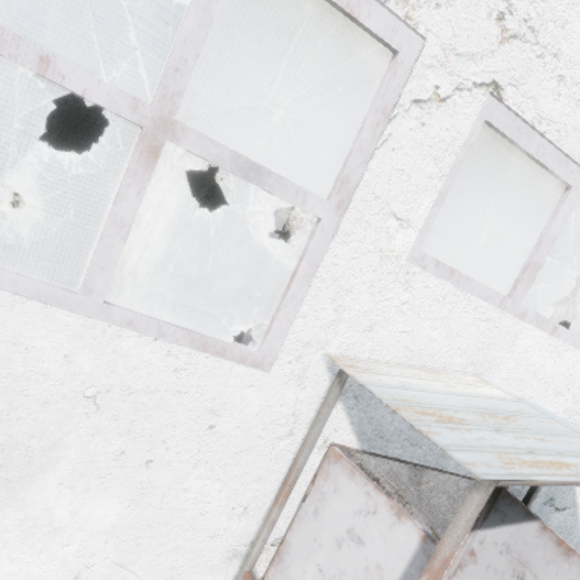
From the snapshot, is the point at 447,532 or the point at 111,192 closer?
the point at 447,532

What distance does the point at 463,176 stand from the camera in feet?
33.0

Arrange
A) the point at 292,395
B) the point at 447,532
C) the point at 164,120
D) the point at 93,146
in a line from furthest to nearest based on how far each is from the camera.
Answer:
the point at 93,146, the point at 292,395, the point at 164,120, the point at 447,532

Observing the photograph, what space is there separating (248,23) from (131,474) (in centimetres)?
864

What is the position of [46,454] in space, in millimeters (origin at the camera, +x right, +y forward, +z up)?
(-1606, 3031, -1087)

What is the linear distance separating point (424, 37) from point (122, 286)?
14.6 meters

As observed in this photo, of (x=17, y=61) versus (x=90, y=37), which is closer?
(x=17, y=61)

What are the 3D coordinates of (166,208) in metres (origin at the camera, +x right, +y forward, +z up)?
(-5.33, 20.74, 3.39)

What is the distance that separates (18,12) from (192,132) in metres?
18.4

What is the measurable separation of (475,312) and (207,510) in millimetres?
2763

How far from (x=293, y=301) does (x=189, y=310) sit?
894cm

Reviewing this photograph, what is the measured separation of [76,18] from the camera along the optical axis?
1430 centimetres

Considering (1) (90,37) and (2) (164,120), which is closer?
(2) (164,120)

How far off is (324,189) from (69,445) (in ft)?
41.3

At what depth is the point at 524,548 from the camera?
181 inches

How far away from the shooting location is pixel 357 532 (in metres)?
3.55

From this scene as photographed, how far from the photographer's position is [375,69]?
348 inches

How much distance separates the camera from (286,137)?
682 inches

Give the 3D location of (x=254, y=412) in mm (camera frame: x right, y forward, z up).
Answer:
(-277, 3596, -932)

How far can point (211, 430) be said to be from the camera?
3489 millimetres

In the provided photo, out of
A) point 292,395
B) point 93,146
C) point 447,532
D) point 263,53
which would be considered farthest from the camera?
point 93,146

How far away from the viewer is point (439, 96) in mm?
3537

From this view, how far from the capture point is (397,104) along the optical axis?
135 inches
